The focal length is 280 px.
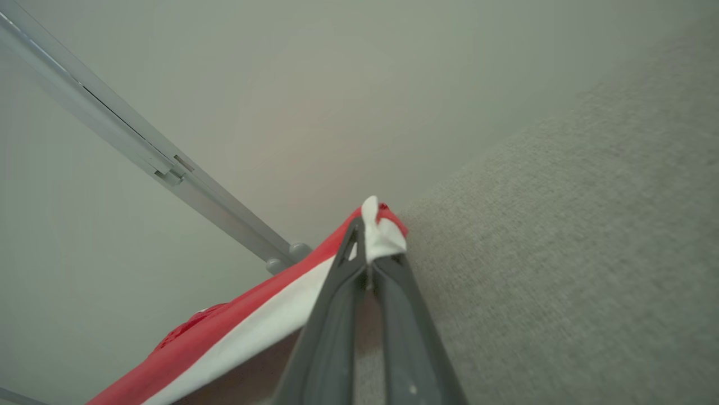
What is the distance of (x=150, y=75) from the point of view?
381 millimetres

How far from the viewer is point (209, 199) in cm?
49.4

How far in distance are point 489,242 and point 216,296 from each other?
0.628 meters

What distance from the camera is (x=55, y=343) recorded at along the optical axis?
644mm

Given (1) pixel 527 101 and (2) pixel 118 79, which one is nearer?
(2) pixel 118 79

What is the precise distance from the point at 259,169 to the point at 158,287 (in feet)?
1.215

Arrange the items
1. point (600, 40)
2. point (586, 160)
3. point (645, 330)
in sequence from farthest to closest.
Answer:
point (600, 40) > point (586, 160) > point (645, 330)

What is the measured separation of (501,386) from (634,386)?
0.137 ft

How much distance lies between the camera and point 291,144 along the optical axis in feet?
1.497

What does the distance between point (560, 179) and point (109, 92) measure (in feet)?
1.798

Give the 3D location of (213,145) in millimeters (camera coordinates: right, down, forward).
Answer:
(-234, -91, 444)

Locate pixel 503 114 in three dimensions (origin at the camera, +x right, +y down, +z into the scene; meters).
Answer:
(0.245, -0.149, 0.468)

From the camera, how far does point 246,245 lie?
1.815 feet

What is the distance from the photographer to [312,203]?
519mm

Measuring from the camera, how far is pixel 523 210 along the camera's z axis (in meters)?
0.162

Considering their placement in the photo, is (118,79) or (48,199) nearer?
(118,79)

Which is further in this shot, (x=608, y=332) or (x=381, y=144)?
(x=381, y=144)

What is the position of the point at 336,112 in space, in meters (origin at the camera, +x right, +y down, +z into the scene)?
(-0.035, -0.141, 0.436)

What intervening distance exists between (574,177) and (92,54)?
0.559 metres

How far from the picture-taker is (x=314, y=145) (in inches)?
18.16

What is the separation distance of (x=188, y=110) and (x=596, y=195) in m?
0.484

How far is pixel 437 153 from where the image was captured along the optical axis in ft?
1.613

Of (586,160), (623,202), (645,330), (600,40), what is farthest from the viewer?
(600,40)
